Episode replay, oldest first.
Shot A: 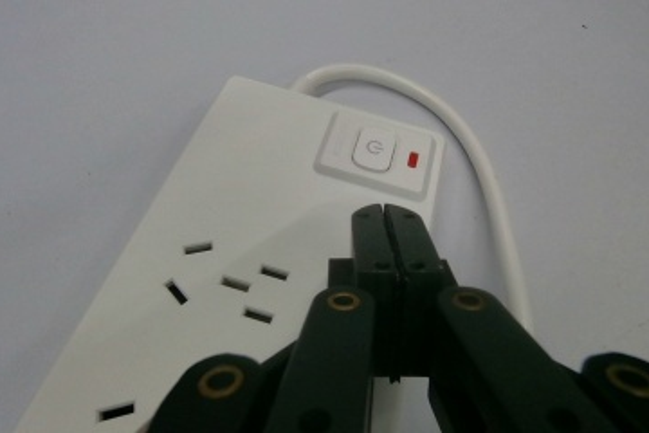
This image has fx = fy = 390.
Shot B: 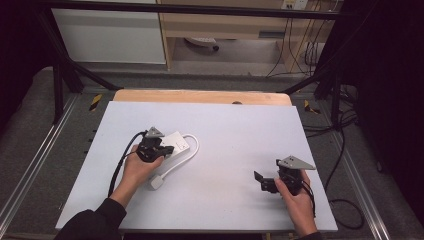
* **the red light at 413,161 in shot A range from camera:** 13.5 cm
